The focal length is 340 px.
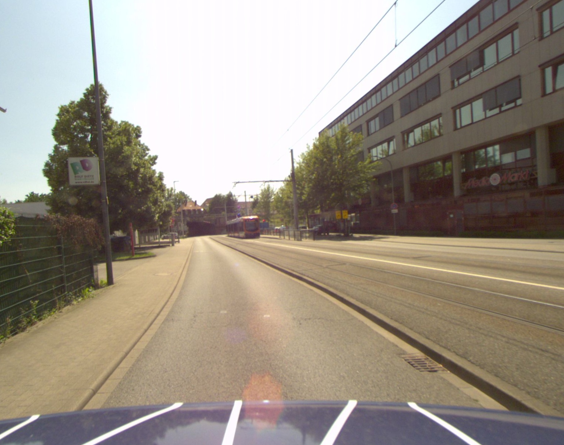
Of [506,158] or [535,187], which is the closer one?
[535,187]

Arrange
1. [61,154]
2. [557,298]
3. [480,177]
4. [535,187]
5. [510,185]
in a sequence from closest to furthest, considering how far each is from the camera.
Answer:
[557,298], [61,154], [535,187], [510,185], [480,177]

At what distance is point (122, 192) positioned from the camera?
2210 cm

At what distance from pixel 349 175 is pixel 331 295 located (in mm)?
30872

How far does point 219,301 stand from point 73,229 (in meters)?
3.63

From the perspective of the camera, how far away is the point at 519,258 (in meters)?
13.4

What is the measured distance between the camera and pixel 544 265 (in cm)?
1021

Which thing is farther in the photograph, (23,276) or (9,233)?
(23,276)

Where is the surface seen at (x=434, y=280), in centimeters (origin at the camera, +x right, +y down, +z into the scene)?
(361, 142, 875)

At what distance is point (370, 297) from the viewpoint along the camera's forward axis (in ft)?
24.1

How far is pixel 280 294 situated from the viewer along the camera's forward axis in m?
8.58

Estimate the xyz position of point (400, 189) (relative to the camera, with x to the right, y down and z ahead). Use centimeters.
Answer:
(1344, -379, 4210)

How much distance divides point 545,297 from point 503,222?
72.9 ft

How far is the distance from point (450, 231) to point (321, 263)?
21.5 meters

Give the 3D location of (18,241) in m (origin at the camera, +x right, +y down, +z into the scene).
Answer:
(-4.26, 0.30, 4.90)

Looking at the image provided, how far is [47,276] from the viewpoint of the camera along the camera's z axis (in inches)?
230

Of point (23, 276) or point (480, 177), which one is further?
point (480, 177)

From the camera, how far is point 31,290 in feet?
17.1

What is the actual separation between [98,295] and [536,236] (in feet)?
82.3

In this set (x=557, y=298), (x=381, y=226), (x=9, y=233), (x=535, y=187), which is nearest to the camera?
(x=9, y=233)

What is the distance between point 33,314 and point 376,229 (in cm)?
3908

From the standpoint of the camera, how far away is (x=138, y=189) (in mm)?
24380

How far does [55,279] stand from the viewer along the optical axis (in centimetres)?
621
